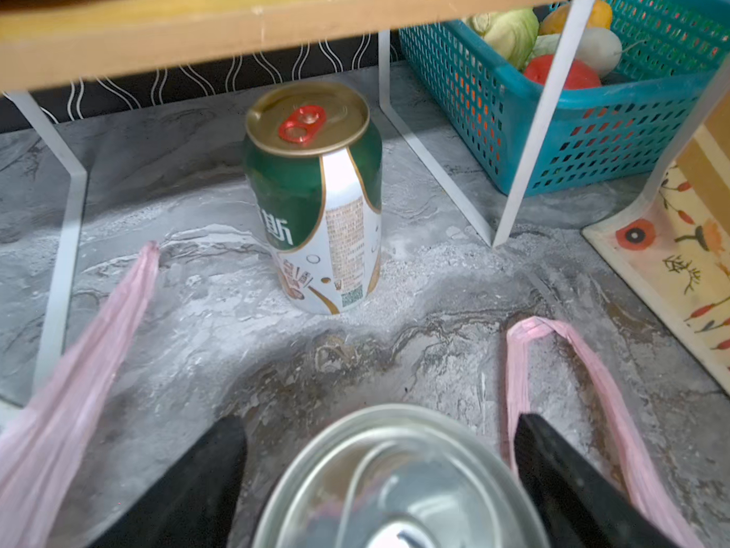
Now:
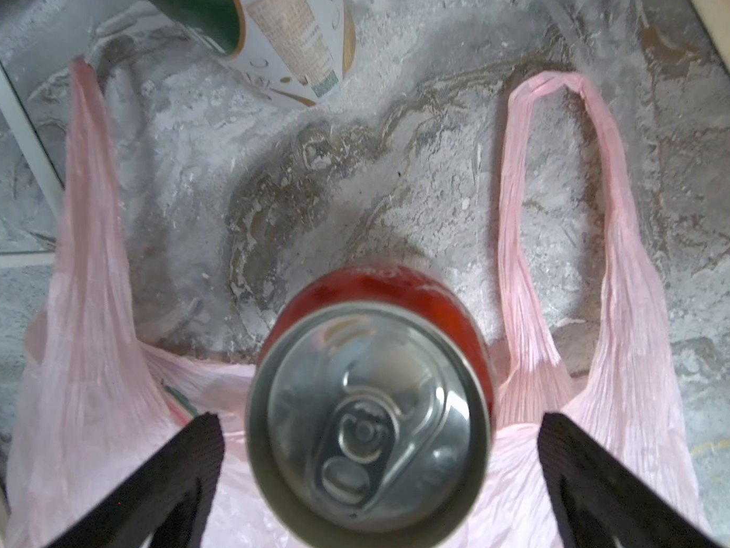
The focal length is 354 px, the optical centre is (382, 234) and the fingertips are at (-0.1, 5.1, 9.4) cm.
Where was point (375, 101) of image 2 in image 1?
[389, 321]
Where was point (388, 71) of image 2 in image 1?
[402, 300]
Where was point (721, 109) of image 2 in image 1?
[693, 374]
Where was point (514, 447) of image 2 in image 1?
out of view
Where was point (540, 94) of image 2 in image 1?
[533, 336]
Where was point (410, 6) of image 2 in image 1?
[423, 260]
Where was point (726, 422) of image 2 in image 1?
out of view
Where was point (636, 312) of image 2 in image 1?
out of view
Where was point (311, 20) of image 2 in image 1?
[361, 237]
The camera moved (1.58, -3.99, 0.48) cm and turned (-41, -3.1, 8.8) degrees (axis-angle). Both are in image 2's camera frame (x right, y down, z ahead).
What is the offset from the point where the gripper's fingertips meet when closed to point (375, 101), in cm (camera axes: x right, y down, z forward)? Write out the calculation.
Match in image 1: (389, 321)
Lens distortion: small, but non-square pixels can throw off triangulation
Depth: about 19.5 cm
Right of the camera: about -0.4 cm
Down from the camera: about -6.8 cm
Offset = (right, down, depth) - fingertips = (-0.4, -6.8, 19.5) - (-0.1, 5.1, 9.4) = (-0.3, -11.9, 10.1) cm
Between the fingers? no
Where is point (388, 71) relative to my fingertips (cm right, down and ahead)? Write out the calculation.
Match in image 1: (402, 300)
Lens distortion: small, but non-square pixels can throw off triangulation
Depth: about 19.5 cm
Right of the camera: about 0.3 cm
Down from the camera: about -8.4 cm
Offset = (right, down, depth) - fingertips = (0.3, -8.4, 19.5) - (-0.1, 5.1, 9.4) = (0.4, -13.5, 10.1) cm
Between the fingers? no
